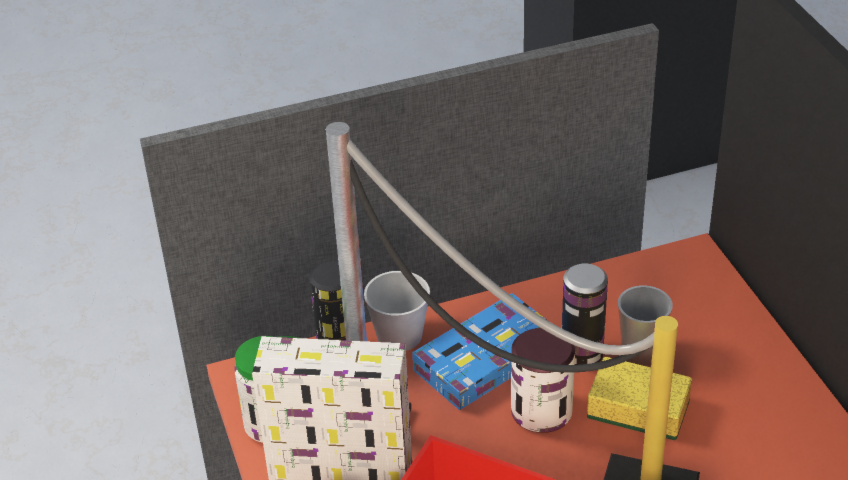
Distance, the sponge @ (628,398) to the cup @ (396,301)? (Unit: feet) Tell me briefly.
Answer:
Just about 1.1 ft.
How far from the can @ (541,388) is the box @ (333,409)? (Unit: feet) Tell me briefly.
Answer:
They're about 0.9 ft apart.
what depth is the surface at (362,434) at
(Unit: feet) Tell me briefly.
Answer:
The camera is 5.3 ft from the surface at (362,434).
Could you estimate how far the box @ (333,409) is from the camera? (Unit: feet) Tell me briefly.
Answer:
That's 5.2 ft.
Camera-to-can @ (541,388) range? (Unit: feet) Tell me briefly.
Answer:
Around 5.6 ft.
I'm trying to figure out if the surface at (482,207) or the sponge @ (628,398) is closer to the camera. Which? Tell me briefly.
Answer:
The sponge @ (628,398) is closer.
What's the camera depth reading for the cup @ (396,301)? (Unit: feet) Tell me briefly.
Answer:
I'd estimate 6.2 ft.
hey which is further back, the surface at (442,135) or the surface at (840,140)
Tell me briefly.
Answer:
The more distant is the surface at (442,135).
